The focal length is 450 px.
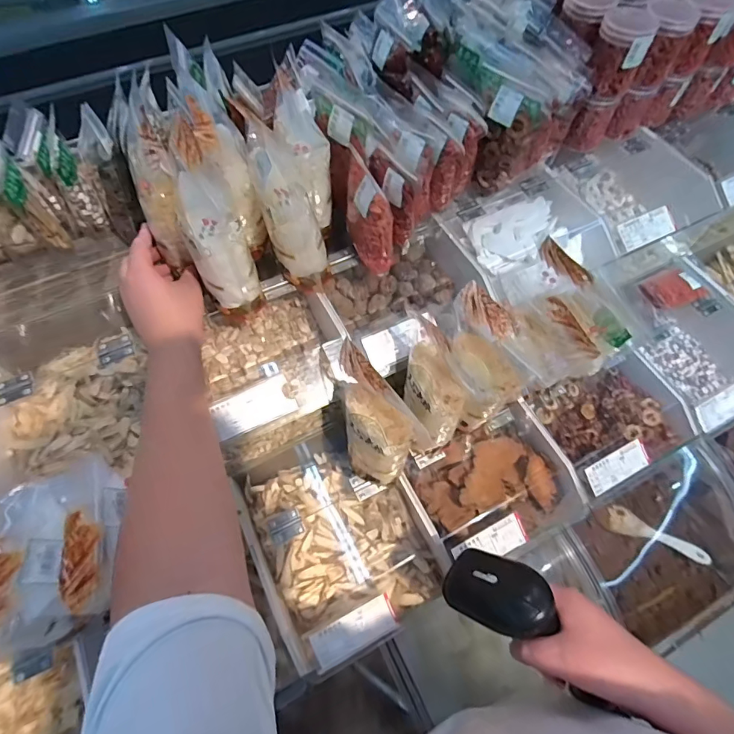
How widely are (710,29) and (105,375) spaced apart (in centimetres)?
88.9

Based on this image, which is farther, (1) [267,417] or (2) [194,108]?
(1) [267,417]

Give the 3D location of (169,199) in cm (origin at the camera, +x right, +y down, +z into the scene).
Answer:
(-20.1, -17.0, 45.8)

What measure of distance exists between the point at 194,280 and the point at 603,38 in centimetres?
59.0

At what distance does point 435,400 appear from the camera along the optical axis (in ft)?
1.55

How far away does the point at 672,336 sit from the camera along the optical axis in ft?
2.60

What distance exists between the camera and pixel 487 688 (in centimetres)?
73.4

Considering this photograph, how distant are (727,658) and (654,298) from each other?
158.0cm

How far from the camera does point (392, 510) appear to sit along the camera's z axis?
1.915 ft

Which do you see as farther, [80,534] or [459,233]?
[459,233]

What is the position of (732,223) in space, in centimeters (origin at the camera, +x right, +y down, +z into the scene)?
(65.2, -25.5, 80.5)

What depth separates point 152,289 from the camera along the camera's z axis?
0.47 meters

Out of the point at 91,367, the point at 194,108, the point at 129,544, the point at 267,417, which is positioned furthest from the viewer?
the point at 91,367

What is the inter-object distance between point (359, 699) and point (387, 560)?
359mm

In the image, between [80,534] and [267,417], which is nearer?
[80,534]

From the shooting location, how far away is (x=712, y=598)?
0.83 meters

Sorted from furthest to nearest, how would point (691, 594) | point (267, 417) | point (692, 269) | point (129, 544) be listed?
point (691, 594), point (692, 269), point (267, 417), point (129, 544)

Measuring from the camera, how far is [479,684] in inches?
29.21

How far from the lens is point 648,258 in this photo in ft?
2.28

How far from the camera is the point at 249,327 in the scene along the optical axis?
619 millimetres

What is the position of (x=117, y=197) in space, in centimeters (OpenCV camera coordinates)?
(-29.0, -19.7, 52.4)

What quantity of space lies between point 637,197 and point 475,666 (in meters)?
0.84

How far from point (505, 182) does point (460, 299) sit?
21.8 cm
